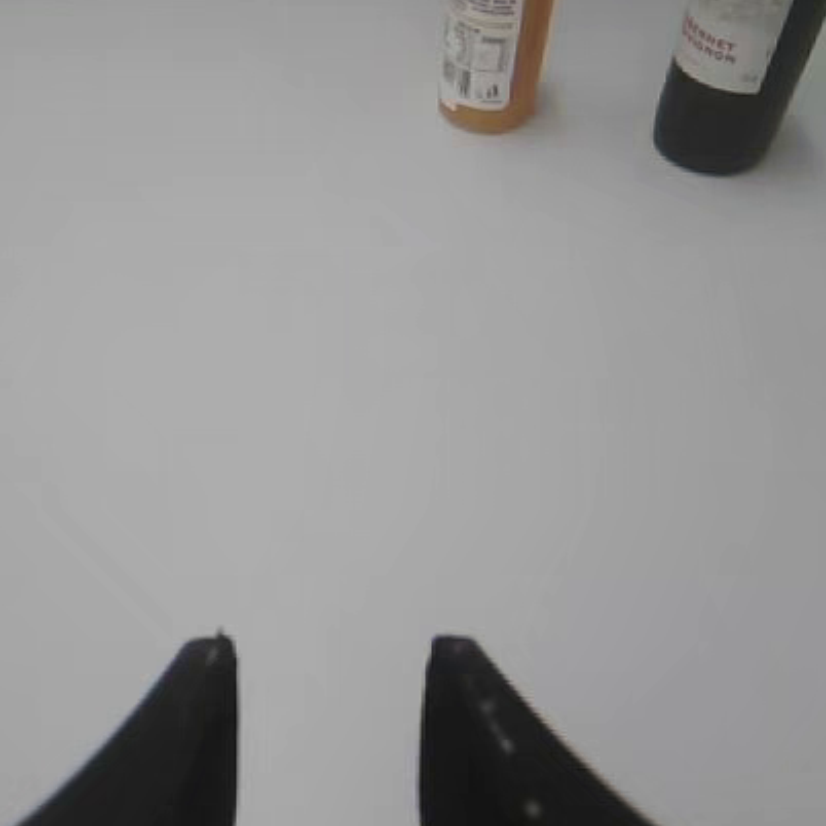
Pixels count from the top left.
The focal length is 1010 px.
Prompt: After spinning the image a half circle, would the red wine lie left or right of centre?
Response: Left

Prompt: Does the red wine appear somewhere other than left of the photo's centre?
Response: Yes

